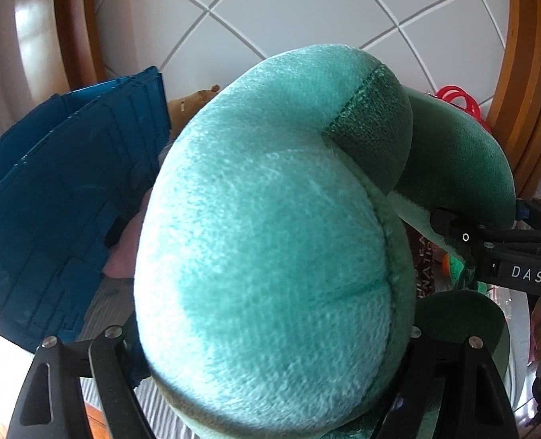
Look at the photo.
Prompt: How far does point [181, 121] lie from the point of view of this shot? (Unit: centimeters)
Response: Depth: 67.3 centimeters.

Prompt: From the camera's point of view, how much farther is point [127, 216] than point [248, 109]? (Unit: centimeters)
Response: By about 32.0 centimeters.

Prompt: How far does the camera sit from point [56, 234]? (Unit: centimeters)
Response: About 23.1 centimeters from the camera.

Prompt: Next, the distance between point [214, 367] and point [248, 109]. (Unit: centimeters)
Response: Best guess: 7.7 centimeters.

